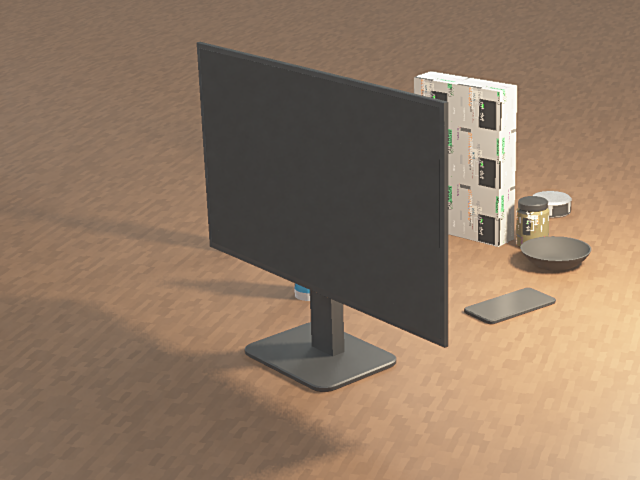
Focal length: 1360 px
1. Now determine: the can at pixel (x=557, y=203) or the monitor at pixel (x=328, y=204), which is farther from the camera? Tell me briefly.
It would be the can.
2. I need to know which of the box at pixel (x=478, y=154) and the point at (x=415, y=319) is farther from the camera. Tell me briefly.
Probably the box at pixel (x=478, y=154).
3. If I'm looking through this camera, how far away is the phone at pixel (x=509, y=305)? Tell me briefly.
The phone at pixel (x=509, y=305) sits about 7.9 feet away.
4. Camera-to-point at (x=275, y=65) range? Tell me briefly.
About 7.0 feet.
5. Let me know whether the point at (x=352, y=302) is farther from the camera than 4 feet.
yes
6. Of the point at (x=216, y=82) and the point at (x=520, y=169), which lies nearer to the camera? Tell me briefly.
Going with the point at (x=216, y=82).
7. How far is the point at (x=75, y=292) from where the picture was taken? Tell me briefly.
Around 8.3 feet.
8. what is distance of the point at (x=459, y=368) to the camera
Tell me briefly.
It's about 7.2 feet away.
